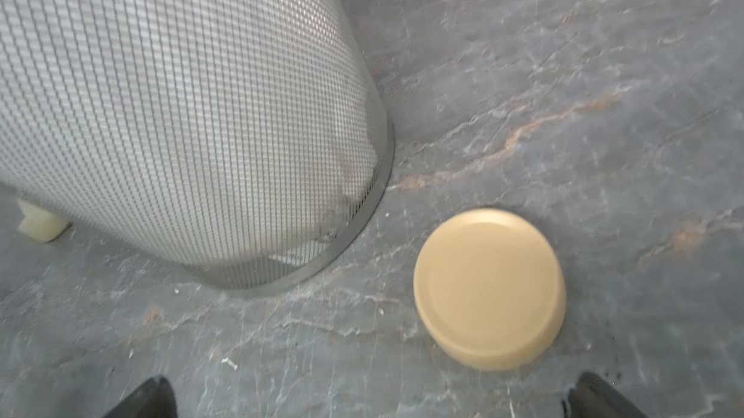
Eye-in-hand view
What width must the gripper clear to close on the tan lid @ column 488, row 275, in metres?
Best guess: 0.081 metres.
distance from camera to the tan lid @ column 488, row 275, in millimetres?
228 millimetres or so.
